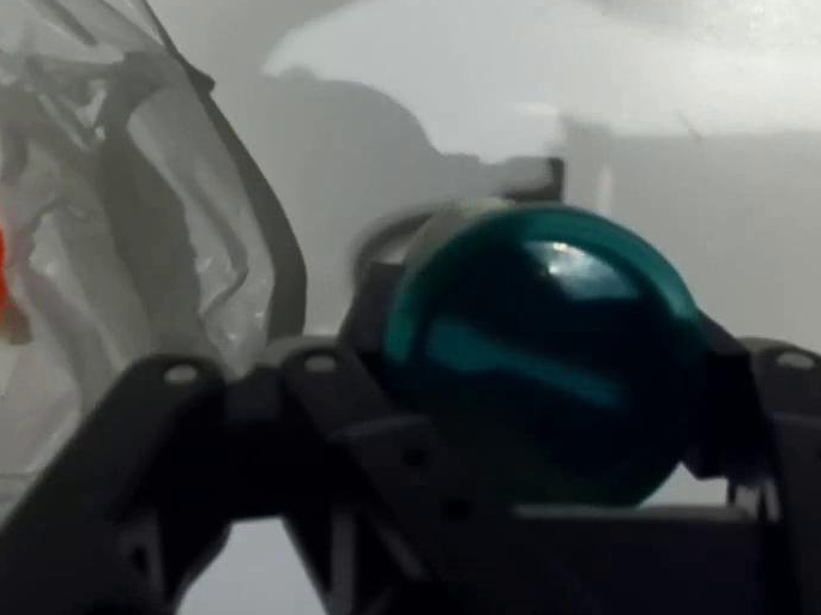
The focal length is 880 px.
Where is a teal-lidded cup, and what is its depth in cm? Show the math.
Position in the image: (542, 348)
Endpoints: (384, 341), (704, 365)
Span in pixels = sqrt((704 - 384)^2 + (365 - 341)^2) = 321 px
True span ≈ 5.2 cm
Depth = focal length * true span / span in pixels = 880 * 5.2 / 321 = 14.3 cm
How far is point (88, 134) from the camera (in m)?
0.210
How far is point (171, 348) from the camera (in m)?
0.228
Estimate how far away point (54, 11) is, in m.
0.223
